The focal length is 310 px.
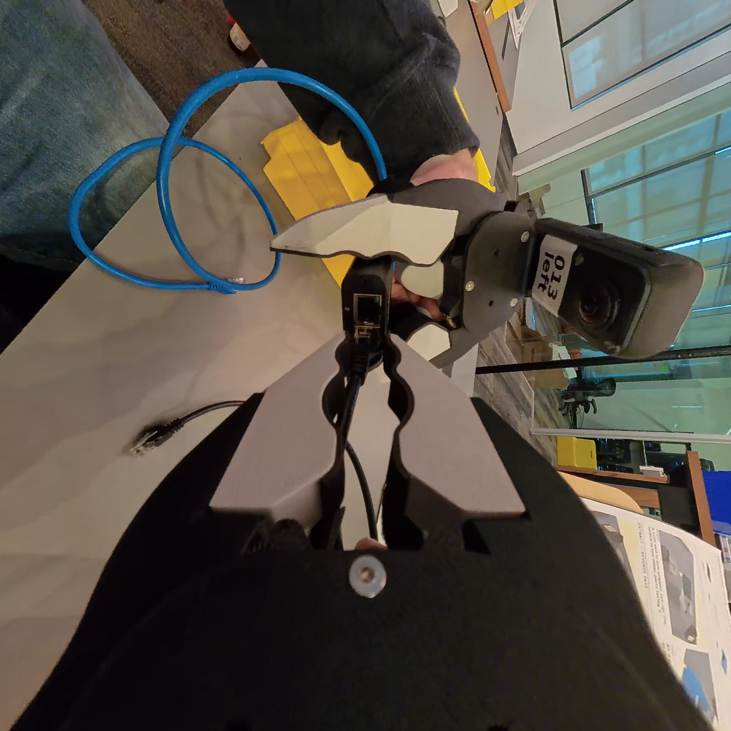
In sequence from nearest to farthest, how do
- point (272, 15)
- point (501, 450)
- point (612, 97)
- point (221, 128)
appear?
point (501, 450) < point (272, 15) < point (221, 128) < point (612, 97)

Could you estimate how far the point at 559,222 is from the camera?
0.612 ft

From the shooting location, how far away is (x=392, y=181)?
0.548 ft

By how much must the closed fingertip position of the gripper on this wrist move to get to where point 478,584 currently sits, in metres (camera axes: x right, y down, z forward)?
(0.018, 0.050, -0.104)

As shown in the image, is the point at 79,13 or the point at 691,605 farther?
the point at 691,605

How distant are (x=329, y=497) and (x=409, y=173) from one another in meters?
0.243

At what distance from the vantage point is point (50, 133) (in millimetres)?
241

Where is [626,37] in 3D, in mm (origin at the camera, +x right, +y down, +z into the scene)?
(2857, -3586, 3357)

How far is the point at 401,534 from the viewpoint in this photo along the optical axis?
0.418 metres

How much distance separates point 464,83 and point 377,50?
116.9 centimetres

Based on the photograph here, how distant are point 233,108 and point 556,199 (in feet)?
19.187

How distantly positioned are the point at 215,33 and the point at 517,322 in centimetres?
378.5

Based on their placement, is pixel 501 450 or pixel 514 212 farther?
pixel 514 212

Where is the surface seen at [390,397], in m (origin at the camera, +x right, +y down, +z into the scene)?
(0.009, 0.011, 0.110)

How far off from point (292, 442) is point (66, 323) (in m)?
0.261

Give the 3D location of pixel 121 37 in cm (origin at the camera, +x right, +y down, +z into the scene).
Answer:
(-70.0, -94.1, 87.9)

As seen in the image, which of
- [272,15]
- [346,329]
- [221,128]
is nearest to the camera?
[346,329]

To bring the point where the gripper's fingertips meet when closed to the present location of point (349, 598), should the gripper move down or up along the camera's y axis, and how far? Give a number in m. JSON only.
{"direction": "down", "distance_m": 0.050}

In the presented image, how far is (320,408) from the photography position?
0.291 ft

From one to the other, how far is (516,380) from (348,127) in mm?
3916

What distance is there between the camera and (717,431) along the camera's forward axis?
160.89 inches

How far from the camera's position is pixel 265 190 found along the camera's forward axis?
37.8 cm

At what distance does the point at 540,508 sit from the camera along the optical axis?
6.4cm

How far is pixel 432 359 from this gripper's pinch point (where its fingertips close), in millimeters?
65

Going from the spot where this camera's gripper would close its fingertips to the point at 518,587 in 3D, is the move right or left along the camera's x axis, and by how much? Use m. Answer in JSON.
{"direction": "right", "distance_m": 0.024}

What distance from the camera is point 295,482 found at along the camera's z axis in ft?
0.225

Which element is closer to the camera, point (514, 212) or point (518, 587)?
point (518, 587)
